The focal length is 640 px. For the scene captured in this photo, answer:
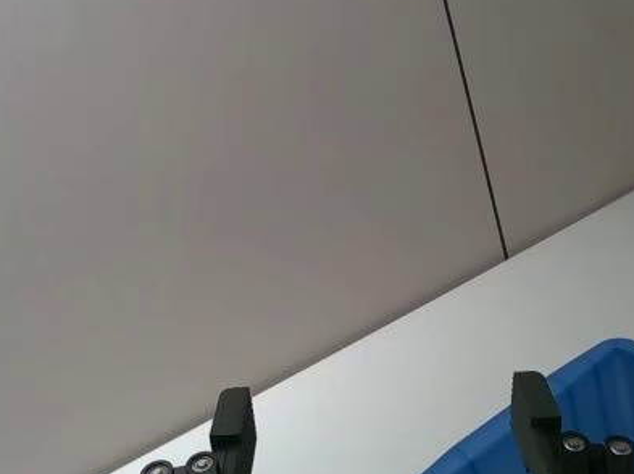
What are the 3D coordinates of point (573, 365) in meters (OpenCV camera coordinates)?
(0.145, 0.072, 0.359)

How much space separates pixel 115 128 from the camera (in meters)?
0.471

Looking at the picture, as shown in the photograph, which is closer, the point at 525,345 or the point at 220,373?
the point at 525,345

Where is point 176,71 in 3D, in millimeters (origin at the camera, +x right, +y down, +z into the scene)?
(-107, -126, 481)

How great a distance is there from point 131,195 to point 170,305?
0.094 meters

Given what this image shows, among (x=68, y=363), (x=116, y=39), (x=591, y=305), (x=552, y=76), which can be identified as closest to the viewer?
(x=116, y=39)

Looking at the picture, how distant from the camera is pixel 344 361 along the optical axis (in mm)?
564

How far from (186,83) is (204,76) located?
1.5cm

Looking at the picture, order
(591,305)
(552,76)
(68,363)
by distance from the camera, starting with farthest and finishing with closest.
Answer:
(552,76), (591,305), (68,363)

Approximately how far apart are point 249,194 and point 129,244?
0.331 ft

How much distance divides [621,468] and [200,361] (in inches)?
16.84

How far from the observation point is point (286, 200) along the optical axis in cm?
53.9

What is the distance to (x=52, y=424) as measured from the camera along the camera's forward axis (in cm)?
50.0

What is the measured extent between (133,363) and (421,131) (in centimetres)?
31.7

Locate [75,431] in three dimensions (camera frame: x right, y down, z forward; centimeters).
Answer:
(-18.5, 14.8, 50.8)

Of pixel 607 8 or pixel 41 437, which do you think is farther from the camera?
pixel 607 8

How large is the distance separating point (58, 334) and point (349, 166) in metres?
0.266

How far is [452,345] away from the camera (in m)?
0.539

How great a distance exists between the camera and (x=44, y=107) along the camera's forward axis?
1.477 ft

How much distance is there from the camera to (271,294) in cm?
55.3

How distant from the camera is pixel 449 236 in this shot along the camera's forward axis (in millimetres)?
616

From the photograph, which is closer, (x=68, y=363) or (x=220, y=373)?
(x=68, y=363)

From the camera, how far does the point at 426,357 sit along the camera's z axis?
1.757ft
